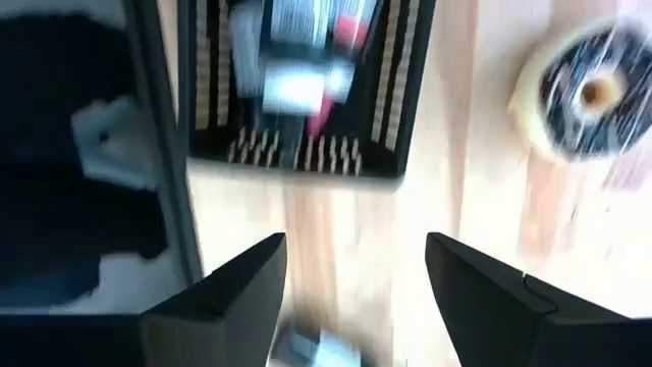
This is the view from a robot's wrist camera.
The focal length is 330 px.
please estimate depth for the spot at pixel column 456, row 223 23.3 cm
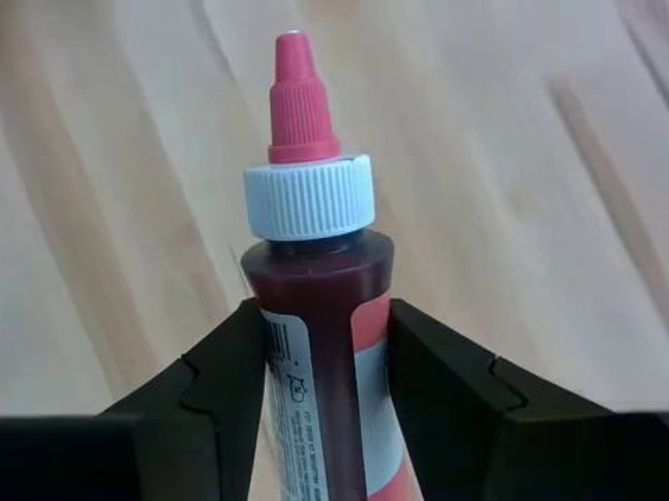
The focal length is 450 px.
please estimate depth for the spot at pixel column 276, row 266 9.1 cm
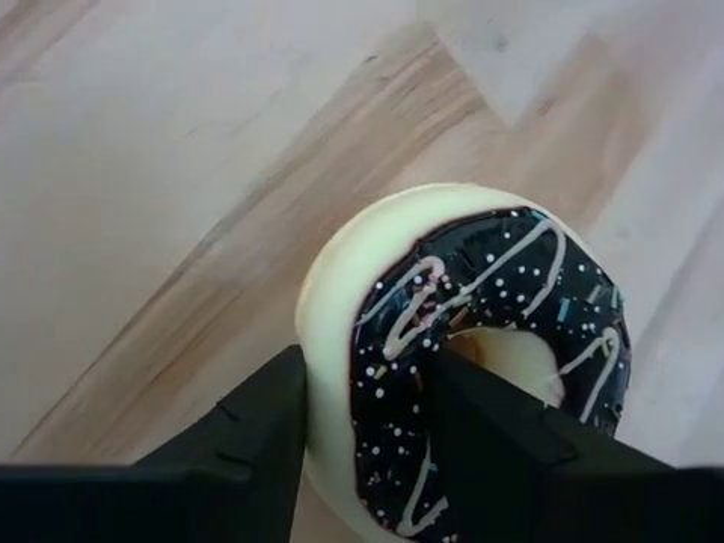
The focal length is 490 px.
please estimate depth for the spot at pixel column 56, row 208 9.1 cm
